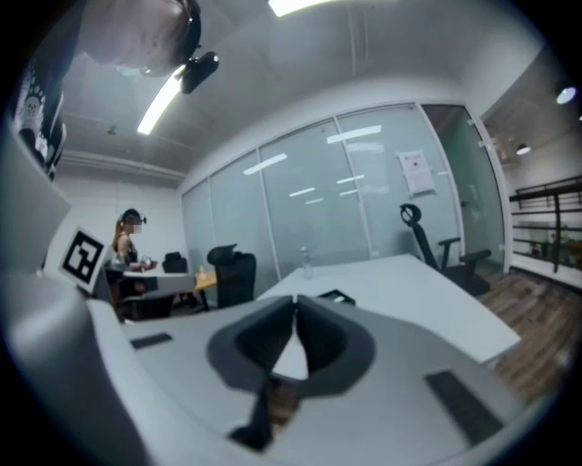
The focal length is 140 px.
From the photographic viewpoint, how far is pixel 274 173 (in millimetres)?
1668

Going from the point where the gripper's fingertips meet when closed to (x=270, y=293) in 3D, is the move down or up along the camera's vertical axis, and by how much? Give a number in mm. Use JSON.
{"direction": "down", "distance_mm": 336}

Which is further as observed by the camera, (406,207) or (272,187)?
(272,187)

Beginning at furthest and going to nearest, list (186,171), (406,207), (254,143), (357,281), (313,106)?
(186,171) > (254,143) > (313,106) > (406,207) > (357,281)

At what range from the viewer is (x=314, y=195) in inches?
58.49

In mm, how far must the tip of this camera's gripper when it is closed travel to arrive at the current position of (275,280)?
1727

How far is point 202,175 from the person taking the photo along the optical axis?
229.1 centimetres

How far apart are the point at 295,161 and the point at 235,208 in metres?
1.098

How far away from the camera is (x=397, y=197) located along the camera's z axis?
45.61 inches

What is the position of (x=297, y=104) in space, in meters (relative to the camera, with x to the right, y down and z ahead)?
(0.049, -1.788, 1.511)

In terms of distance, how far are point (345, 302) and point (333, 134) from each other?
5.555 ft

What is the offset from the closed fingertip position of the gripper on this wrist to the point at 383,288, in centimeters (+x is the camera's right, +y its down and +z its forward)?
(43.7, 22.0, 46.1)

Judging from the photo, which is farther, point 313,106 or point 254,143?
point 254,143

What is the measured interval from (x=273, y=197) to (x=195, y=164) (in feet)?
7.281

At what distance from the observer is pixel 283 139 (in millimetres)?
1606

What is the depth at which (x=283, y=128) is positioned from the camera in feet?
5.292

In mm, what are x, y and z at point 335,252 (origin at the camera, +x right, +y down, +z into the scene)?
(436, 224, 1420)

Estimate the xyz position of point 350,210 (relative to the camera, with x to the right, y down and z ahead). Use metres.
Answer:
(0.580, -0.216, 1.345)

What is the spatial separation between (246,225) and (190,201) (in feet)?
5.672

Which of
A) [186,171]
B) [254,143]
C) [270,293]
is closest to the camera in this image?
[270,293]

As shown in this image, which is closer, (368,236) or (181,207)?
(368,236)

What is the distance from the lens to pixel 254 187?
179.1 cm

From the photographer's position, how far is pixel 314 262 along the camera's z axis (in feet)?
4.965

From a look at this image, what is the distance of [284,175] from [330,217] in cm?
76.9

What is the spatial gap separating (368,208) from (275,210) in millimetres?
1057

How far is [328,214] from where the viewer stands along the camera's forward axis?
1.433 meters

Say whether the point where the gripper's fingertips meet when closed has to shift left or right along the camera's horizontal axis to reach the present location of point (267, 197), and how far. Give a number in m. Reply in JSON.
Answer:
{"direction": "left", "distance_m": 0.334}
